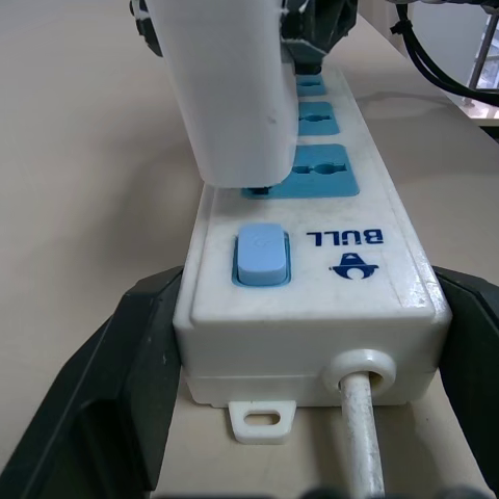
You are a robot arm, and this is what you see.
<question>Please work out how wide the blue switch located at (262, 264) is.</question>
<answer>~0.4 inches</answer>
